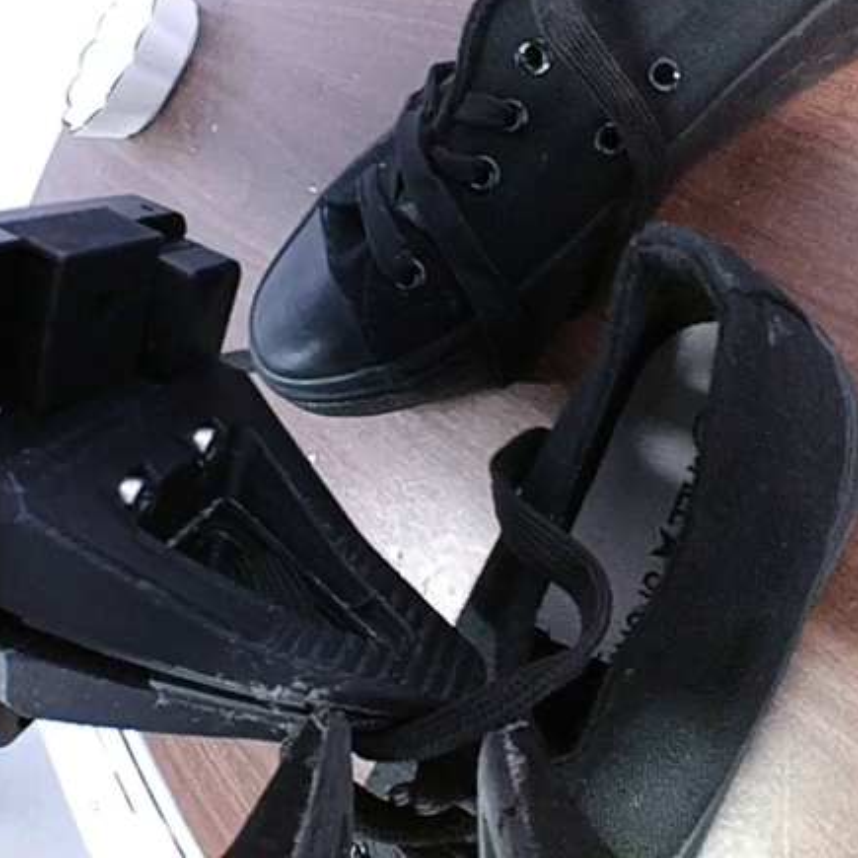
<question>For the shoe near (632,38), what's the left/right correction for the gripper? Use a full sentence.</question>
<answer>The side offset from the fingertips to the shoe near (632,38) works out to 49 mm to the right.</answer>
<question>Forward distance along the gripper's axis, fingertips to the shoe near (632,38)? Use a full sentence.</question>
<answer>Along the tool axis, the shoe near (632,38) sits beyond the tool tip by 87 mm.</answer>
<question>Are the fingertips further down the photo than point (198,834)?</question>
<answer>No.</answer>
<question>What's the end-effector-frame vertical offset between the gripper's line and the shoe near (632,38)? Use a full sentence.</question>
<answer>In the eye-in-hand camera, the up/down gap between the gripper's aim and the shoe near (632,38) is 105 mm up.</answer>
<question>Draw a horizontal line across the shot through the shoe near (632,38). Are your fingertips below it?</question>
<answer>Yes.</answer>
